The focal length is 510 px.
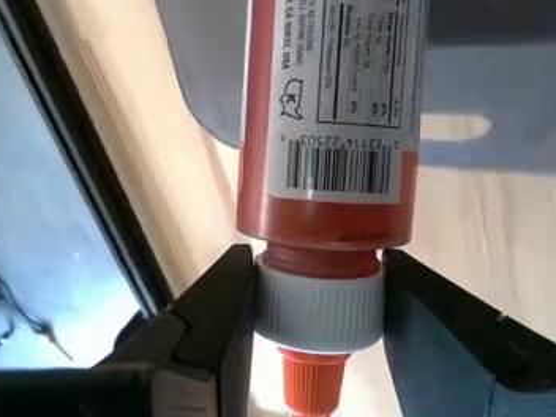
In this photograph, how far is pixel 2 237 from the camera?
2.492 metres

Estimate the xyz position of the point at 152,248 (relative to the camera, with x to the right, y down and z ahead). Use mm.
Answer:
(-94, 30, 388)

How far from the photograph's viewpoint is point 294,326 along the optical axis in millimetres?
93

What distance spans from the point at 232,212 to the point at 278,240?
233 millimetres

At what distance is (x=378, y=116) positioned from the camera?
0.087 metres

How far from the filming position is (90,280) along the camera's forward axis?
227.1 centimetres

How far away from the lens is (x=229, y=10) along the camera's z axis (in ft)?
0.800

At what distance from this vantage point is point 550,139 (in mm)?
204

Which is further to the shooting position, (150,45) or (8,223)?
(8,223)

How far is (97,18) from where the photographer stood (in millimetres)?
288

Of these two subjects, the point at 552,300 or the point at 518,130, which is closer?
the point at 518,130

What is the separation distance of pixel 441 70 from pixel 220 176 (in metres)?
0.148

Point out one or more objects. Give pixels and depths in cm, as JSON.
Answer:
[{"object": "red food coloring bottle", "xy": [329, 56], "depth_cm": 8.5}]

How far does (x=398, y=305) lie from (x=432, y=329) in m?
0.013

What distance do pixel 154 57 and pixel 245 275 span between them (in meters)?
0.225

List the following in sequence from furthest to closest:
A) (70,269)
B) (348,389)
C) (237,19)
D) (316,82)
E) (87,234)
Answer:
(70,269) → (87,234) → (348,389) → (237,19) → (316,82)

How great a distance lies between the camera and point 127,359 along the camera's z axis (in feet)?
0.204

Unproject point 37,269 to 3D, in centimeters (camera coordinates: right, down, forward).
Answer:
(-116.0, 29.1, 248.5)
